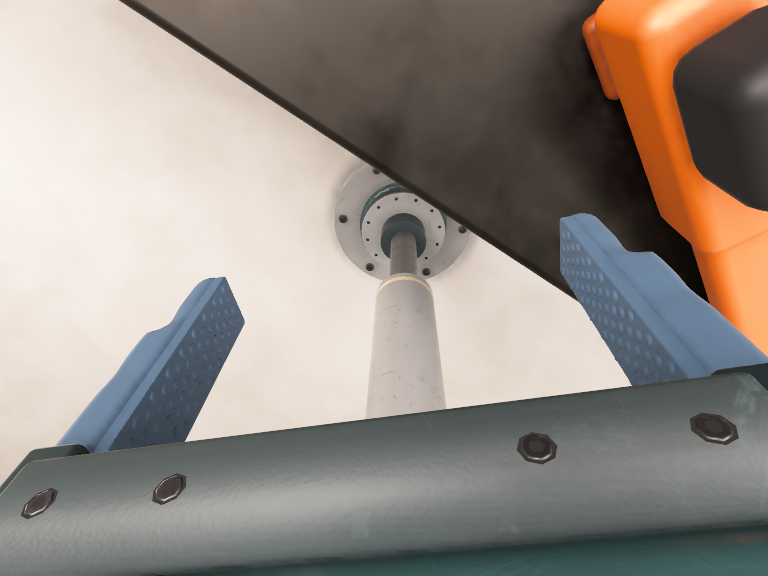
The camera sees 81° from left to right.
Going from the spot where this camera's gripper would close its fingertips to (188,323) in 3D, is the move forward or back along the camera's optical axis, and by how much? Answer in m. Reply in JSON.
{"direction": "back", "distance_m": 0.022}

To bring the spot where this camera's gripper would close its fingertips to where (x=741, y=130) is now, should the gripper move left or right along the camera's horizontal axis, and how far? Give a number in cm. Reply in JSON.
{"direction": "right", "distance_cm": 15.3}

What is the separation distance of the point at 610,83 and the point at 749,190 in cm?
13.0

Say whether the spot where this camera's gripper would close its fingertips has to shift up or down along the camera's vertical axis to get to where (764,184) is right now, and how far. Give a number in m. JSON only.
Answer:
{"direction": "up", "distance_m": 0.043}

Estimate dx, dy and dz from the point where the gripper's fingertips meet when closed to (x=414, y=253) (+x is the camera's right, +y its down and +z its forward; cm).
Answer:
(6.8, -7.5, 88.9)

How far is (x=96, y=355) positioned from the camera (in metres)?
1.58

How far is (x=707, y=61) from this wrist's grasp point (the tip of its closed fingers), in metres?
0.18

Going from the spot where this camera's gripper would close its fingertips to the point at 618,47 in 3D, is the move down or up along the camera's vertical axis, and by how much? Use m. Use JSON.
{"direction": "up", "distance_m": 0.132}

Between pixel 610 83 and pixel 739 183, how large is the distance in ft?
0.41

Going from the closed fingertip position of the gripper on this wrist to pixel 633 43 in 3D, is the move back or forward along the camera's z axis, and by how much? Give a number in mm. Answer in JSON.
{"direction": "forward", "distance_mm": 84}

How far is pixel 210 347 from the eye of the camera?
0.452 ft

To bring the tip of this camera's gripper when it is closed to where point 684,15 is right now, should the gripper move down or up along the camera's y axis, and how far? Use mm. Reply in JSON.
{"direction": "up", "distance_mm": 128}

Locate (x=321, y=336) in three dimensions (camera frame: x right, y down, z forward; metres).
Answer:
(-0.209, 0.162, 1.507)

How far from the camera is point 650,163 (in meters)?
0.31

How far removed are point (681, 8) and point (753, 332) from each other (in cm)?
27.1

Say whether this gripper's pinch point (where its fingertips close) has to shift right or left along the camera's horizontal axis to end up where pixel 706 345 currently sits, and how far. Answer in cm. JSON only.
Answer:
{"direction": "right", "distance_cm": 5.6}

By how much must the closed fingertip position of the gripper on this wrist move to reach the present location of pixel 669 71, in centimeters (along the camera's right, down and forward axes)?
(14.7, -10.8, 8.3)

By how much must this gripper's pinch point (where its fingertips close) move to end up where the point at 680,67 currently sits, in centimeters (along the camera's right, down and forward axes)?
(14.3, -10.3, 6.8)

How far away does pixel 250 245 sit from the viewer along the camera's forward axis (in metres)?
1.34

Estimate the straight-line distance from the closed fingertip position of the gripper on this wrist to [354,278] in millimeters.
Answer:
1239
